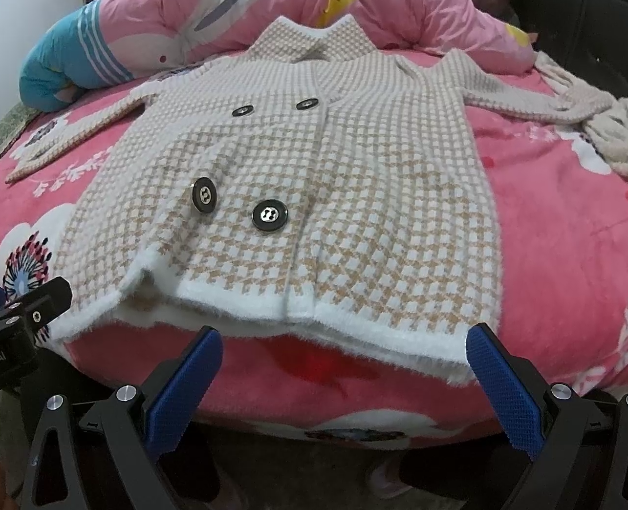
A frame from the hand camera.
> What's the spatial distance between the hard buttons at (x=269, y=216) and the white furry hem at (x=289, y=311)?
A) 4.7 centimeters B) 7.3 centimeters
B
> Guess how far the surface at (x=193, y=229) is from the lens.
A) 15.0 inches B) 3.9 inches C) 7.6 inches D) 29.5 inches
C
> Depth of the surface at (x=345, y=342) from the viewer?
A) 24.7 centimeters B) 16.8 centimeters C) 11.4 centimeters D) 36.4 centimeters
B
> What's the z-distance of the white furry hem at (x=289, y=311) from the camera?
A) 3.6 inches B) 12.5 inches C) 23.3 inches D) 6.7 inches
D
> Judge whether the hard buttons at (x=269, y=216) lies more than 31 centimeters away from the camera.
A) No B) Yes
A
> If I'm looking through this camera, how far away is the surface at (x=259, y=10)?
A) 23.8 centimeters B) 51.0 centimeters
B
